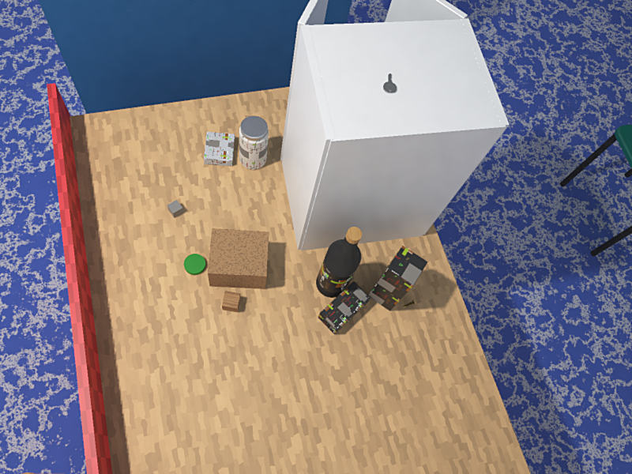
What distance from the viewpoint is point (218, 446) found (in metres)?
1.143

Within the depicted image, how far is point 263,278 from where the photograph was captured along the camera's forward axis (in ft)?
4.030

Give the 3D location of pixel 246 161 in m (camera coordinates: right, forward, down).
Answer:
(-0.183, 1.396, -0.198)

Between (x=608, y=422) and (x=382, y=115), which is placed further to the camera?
(x=608, y=422)

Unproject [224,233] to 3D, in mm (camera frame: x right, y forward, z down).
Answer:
(-213, 1244, -8)

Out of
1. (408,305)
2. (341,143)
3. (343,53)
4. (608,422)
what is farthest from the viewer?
(608,422)

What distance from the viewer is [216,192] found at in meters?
1.388

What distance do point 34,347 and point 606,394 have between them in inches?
91.85

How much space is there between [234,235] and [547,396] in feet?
5.440

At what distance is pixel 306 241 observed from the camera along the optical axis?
130.1 centimetres

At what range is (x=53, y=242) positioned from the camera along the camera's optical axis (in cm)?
221.6

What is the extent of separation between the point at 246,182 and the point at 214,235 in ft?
0.757

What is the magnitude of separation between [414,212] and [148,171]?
68.9cm

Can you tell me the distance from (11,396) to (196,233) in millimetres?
1191

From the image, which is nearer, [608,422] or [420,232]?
[420,232]

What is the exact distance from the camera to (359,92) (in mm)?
959

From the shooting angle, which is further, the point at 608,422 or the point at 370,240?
the point at 608,422

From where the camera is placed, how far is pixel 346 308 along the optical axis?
4.132 ft

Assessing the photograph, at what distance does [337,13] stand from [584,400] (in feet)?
6.016

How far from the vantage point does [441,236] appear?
2.466 meters

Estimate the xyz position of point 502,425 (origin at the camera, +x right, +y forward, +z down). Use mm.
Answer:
(435, 1241, 439)

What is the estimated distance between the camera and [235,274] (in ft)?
3.960

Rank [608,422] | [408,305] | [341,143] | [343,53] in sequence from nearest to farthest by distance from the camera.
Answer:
[341,143]
[343,53]
[408,305]
[608,422]
